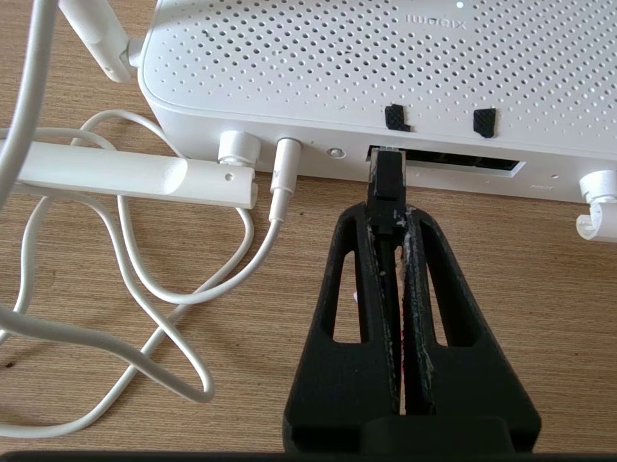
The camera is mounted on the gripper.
<question>How far is the spot at pixel (445, 63) from where the picture was taken? Report lengths in centimetres.</question>
<answer>14.3 cm</answer>
<question>Find the distance between the spot at pixel (145, 88) and the camera. Report lengths in centimetres.</question>
<answer>13.9 cm</answer>
<question>What's the z-distance of the spot at pixel (80, 206) from the camera? Report lengths in centimetres.</question>
<answer>16.1 cm</answer>
<question>Is the spot at pixel (337, 138) located more distant from the camera compared to the spot at pixel (268, 187)? True or false?</question>
<answer>false</answer>
<question>Give the depth of the spot at pixel (222, 426) relative to the camera. Report lengths in centimetres.</question>
<answer>13.5 cm</answer>
<question>How much distance separates the camera from the spot at pixel (547, 305)? Report lengths in centimetres.</question>
<answer>14.9 cm</answer>
